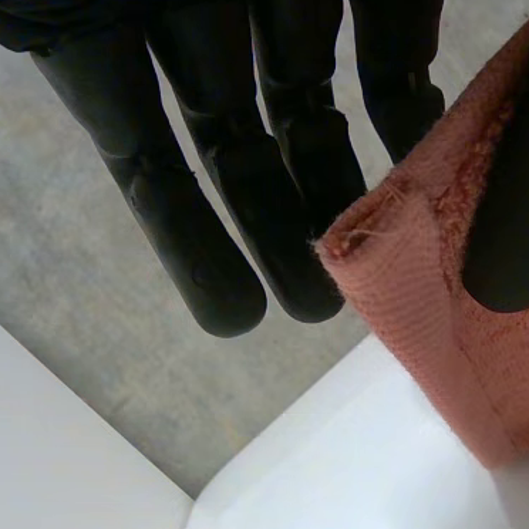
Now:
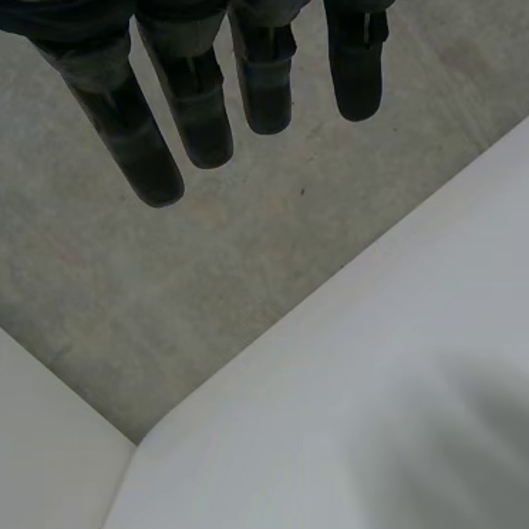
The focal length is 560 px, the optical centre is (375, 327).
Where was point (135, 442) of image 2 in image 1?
[193, 497]
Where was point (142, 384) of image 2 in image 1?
[199, 435]
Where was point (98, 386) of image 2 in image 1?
[156, 438]
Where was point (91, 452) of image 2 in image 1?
[150, 506]
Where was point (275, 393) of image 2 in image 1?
[342, 432]
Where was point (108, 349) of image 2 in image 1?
[165, 399]
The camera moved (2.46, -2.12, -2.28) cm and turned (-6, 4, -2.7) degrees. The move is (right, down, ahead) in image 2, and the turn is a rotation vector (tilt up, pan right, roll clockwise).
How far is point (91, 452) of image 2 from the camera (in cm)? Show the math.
Match in image 1: (150, 506)
Lens distortion: small
Without the rotation = (150, 506) rotated by (6, -4, 2.7) degrees = (103, 436)
Disparity in y = 436 - 452 = -16 px
Pixels from centre = 436 - 327 = 109 px
Depth = (focal length * move down - pixels from centre * move ahead) / disparity = (560 * (-2.12) - 109 * (-2.28)) / (-16) = (-1187.2 - (-248.52)) / (-16) = -938.68 / (-16) = 58.7 cm
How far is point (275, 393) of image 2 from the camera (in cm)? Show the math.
Match in image 1: (342, 432)
Lens distortion: small
Without the rotation = (342, 432) rotated by (6, -4, 2.7) degrees = (300, 370)
Disparity in x = 300 - 275 = 25 px
Pixels from centre = 300 - 375 = -75 px
Depth = (focal length * move right - pixels from centre * move ahead) / disparity = (560 * 2.46 - (-75) * (-2.28)) / 25 = (1377.6 - 171) / 25 = 1206.6 / 25 = 48.3 cm
